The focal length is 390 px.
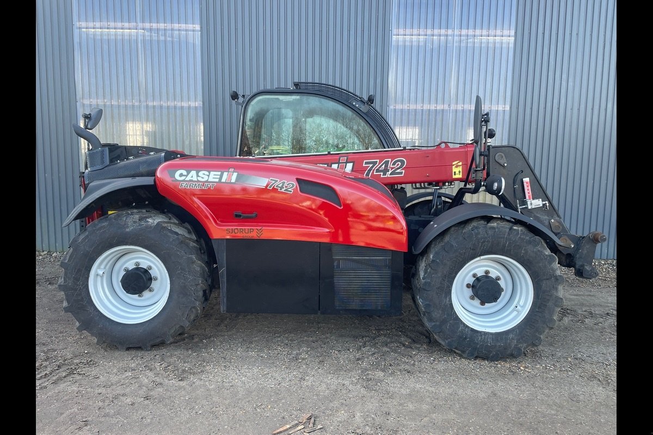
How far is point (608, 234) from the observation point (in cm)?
668

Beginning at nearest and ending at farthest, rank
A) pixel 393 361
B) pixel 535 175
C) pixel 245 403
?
pixel 245 403, pixel 393 361, pixel 535 175

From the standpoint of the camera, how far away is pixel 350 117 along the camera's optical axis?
13.1 ft

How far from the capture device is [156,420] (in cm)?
237

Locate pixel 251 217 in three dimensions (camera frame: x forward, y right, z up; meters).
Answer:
(3.06, -0.58, 0.00)

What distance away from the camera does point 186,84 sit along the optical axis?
6484 millimetres

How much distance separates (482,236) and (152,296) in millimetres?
2724

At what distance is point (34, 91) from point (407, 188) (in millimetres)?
4230

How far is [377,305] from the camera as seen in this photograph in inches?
123

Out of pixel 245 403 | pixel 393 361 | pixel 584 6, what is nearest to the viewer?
pixel 245 403

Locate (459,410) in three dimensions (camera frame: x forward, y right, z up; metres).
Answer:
(2.50, 0.85, -1.23)

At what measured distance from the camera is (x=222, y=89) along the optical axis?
648 cm

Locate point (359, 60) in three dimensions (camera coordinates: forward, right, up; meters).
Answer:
(6.44, 0.55, 2.58)

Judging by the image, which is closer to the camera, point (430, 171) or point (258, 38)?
point (430, 171)

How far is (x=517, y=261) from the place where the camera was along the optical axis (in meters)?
3.10

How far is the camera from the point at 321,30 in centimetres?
640

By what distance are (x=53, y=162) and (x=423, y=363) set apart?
6.71 meters

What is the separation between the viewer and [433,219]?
3.62 meters

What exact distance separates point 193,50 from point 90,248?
4.44 metres

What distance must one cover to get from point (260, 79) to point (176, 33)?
1.55 m

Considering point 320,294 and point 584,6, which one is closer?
point 320,294

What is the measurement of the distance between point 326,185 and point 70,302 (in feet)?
7.36
